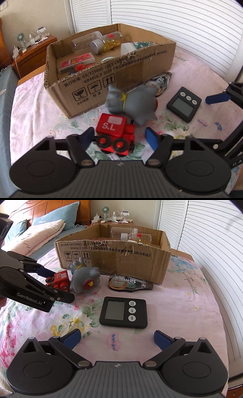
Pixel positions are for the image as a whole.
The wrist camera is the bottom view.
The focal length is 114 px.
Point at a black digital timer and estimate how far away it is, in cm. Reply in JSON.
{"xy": [122, 312], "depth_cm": 16.7}
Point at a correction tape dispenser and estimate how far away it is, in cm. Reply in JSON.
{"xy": [129, 283], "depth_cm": 20.8}
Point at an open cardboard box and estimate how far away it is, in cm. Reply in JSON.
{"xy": [115, 260], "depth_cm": 20.5}
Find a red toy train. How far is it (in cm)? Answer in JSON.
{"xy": [61, 279], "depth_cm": 18.7}
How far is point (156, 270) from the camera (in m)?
0.193
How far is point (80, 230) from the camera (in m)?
0.881
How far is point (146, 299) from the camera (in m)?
0.195
